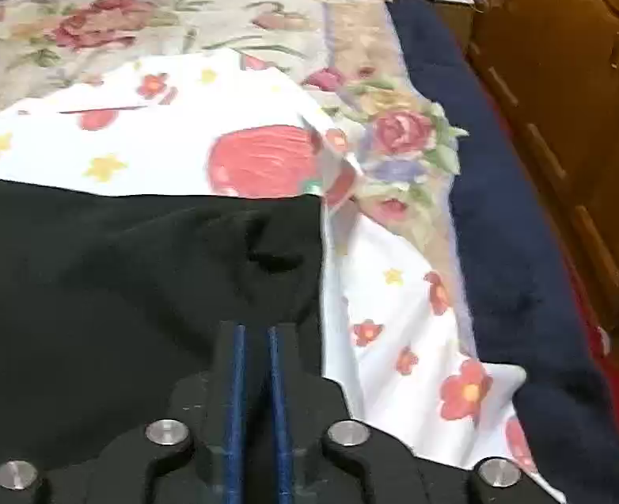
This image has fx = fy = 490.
Query: Which is farther away in this picture, point (544, 191) or point (286, 432)?
Result: point (544, 191)
Query: Tell me how far into the scene point (387, 101) sits, measured from the camera. Answer in cm. Digits only.
Result: 79.4
Query: Guess how far point (448, 113) is from the lens. Answer in cm. Digits only.
Result: 78.7
